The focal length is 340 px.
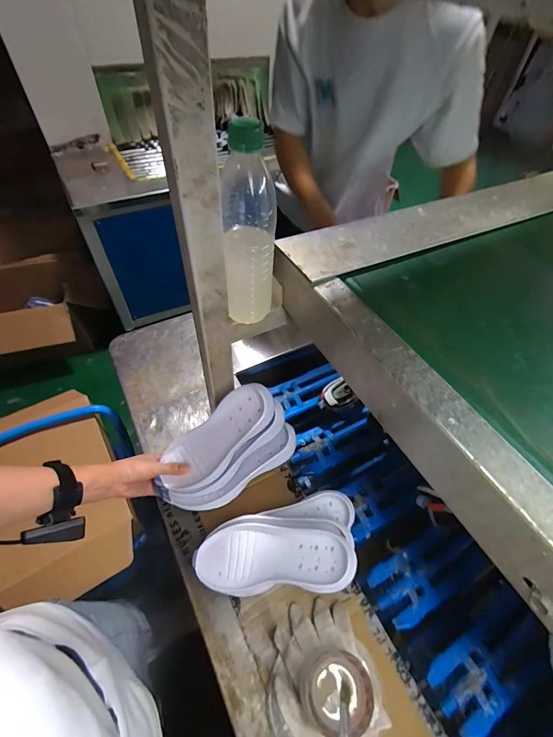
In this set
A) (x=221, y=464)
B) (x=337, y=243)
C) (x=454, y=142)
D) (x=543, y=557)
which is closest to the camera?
(x=543, y=557)

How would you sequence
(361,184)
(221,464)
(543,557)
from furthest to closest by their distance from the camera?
(361,184) > (221,464) > (543,557)

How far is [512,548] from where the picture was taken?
0.277 metres

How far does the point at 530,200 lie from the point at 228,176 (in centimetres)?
51.7

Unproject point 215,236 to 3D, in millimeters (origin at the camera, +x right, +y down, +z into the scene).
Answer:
(-63, -137, 353)

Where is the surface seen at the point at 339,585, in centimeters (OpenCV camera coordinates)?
(8.2, 27.9, 43.8)

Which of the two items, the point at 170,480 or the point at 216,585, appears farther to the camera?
the point at 170,480

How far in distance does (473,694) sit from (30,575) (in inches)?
29.70

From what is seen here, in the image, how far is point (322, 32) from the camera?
2.268 feet

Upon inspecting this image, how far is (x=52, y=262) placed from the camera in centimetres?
180.1

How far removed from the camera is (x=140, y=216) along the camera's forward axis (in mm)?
1329

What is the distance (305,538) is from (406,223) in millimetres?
473

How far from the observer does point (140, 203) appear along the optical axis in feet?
4.221

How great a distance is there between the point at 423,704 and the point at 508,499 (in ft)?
1.334

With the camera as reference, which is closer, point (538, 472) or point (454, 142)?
point (538, 472)

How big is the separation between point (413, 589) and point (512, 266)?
52.4cm

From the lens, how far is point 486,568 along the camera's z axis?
0.572 m

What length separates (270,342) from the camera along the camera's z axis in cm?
91.3

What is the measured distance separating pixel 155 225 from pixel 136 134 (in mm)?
528

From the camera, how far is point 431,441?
12.53 inches

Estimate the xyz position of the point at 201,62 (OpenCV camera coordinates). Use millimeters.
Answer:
(-54, -220, 244)

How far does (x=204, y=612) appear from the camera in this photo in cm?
51.4
